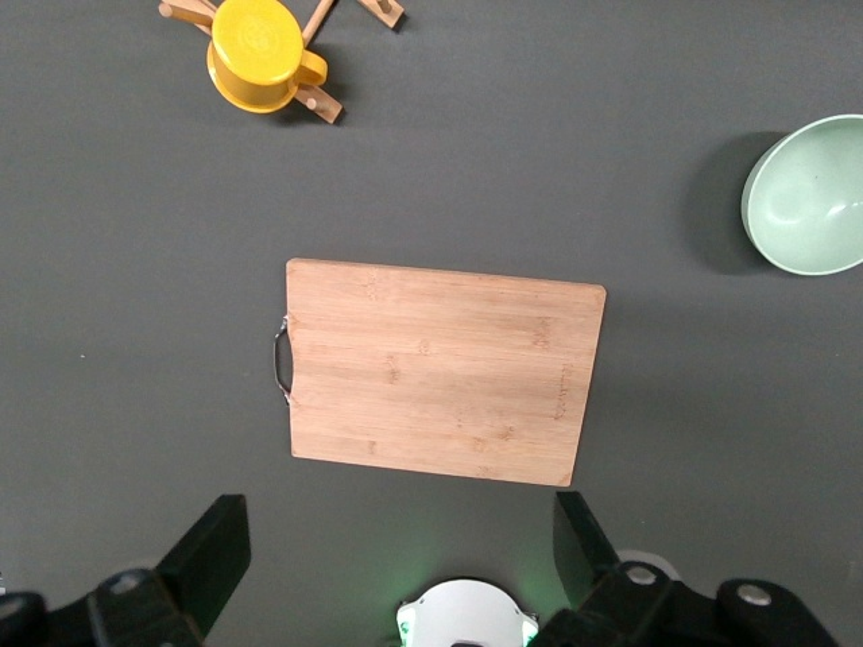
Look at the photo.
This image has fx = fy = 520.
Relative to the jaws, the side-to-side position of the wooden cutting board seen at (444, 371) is 19 millimetres to the right.
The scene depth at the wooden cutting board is 571 millimetres.
